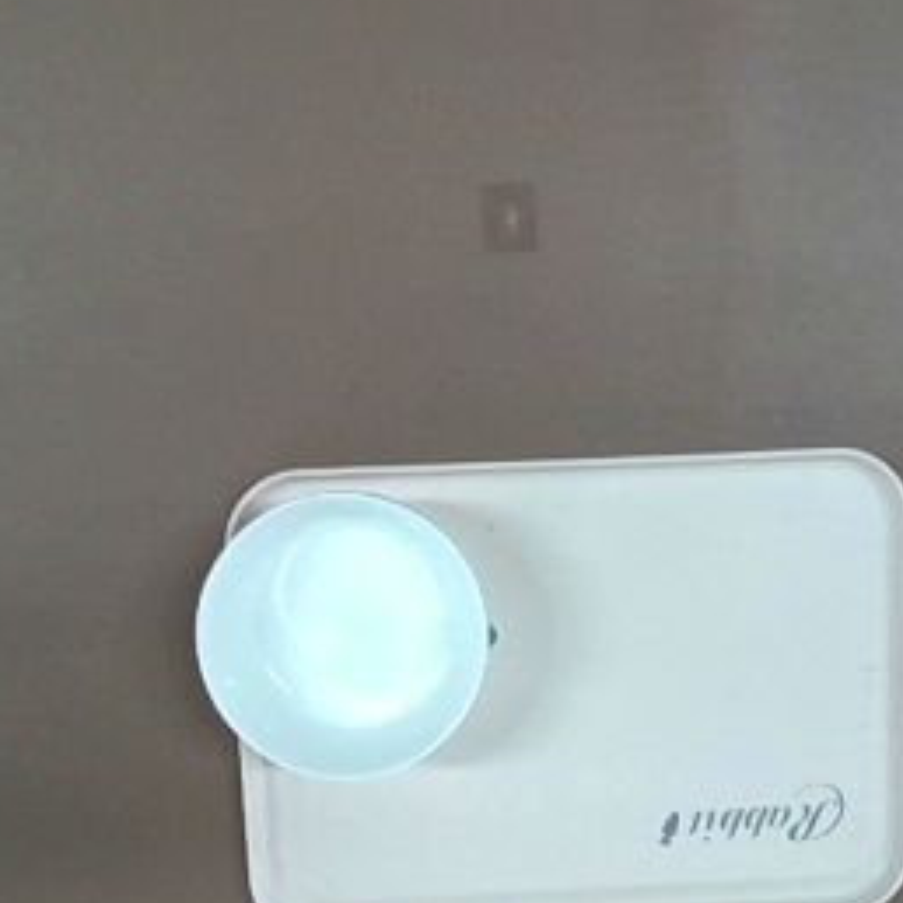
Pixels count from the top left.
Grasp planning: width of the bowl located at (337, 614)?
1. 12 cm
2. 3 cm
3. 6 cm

1

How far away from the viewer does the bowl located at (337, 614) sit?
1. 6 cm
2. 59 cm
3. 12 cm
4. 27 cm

2

